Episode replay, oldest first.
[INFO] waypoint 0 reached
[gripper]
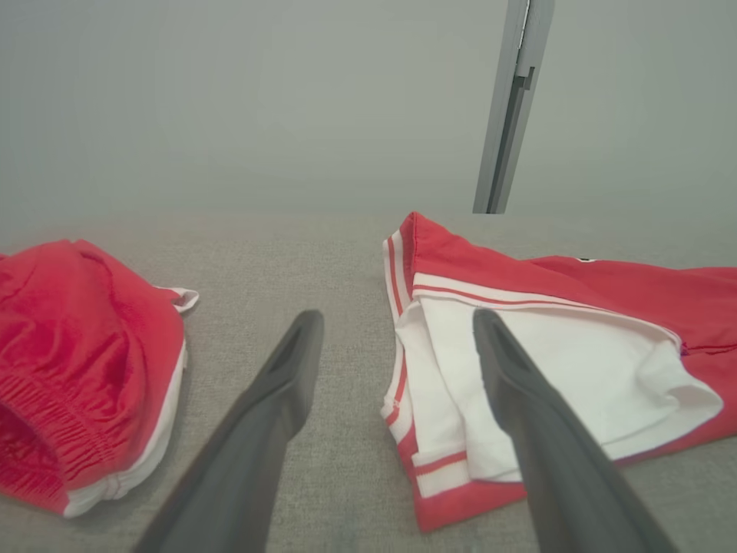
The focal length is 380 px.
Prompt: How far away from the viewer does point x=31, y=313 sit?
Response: 0.194 m.

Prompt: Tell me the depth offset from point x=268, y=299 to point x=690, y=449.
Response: -0.098 m.

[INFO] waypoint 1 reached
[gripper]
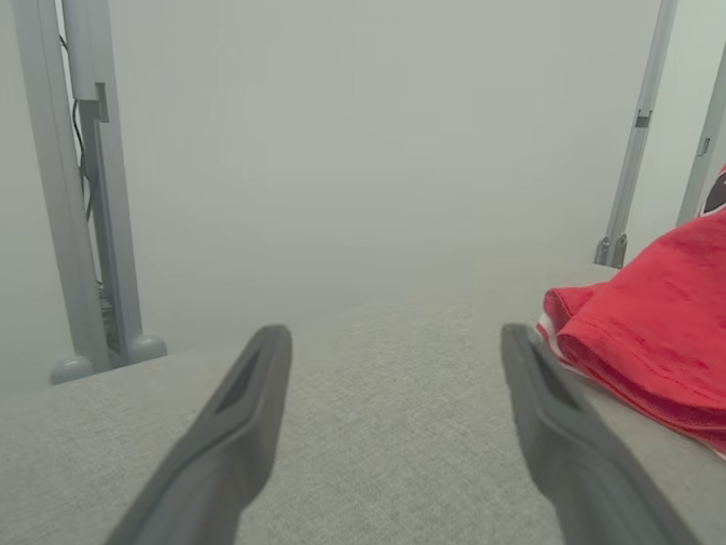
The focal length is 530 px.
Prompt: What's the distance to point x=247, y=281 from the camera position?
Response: 0.628 m.

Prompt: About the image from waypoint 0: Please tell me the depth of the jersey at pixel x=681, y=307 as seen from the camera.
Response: 0.230 m.

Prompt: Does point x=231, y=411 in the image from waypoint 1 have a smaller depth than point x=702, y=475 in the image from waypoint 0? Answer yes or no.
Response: Yes.

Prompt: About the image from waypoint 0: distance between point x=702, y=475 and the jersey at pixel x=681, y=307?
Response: 0.118 m.

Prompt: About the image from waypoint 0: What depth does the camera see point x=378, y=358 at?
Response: 0.215 m.

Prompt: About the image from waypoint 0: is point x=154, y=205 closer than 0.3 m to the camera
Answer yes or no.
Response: No.

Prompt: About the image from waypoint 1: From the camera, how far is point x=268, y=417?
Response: 0.085 m.

